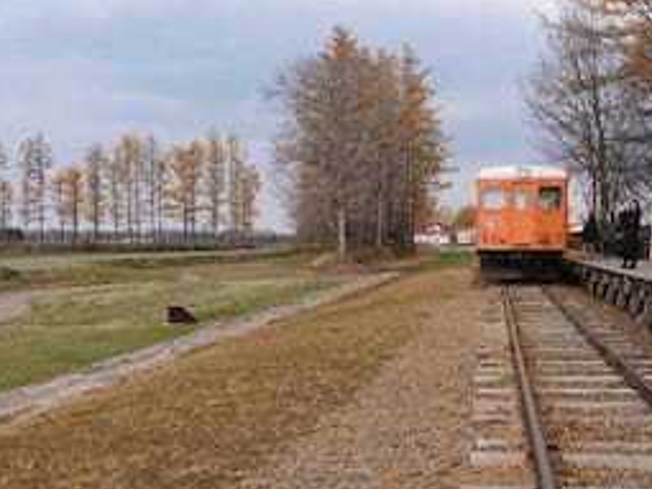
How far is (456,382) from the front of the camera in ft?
26.1

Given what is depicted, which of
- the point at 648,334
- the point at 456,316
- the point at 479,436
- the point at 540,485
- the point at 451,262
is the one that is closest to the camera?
the point at 540,485

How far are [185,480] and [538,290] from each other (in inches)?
639

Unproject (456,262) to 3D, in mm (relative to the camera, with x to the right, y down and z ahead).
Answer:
(7314, 1017, 45195)

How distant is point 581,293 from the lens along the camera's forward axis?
20.1 meters

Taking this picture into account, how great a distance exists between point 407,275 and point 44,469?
1101 inches

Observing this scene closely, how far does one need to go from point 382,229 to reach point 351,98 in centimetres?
1125

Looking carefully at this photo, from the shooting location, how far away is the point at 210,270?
4454 centimetres

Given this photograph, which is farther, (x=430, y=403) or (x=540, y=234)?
(x=540, y=234)

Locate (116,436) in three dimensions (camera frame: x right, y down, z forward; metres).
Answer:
(-1.67, 1.57, 6.89)

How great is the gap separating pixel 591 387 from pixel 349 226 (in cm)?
4088

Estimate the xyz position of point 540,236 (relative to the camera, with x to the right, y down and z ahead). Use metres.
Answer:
(5.63, -0.20, 21.02)

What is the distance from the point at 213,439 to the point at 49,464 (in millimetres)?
1169

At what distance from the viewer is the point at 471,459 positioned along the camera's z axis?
5.13 meters

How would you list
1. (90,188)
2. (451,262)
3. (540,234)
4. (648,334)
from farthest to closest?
1. (90,188)
2. (451,262)
3. (540,234)
4. (648,334)

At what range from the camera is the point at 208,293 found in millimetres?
27160

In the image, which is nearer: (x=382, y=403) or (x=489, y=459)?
(x=489, y=459)

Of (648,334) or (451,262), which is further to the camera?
(451,262)

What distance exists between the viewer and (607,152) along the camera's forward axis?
1269 inches

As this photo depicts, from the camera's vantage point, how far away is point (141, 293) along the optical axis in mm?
28225

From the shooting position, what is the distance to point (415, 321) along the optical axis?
45.3 ft

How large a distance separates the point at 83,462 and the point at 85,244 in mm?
73439

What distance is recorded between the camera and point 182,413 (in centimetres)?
762
